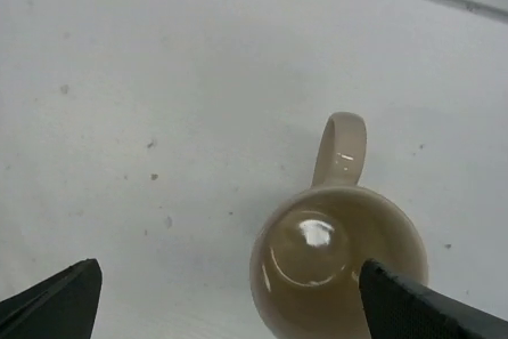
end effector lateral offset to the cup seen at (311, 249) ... right: 66 millimeters
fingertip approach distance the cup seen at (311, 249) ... 124 millimeters
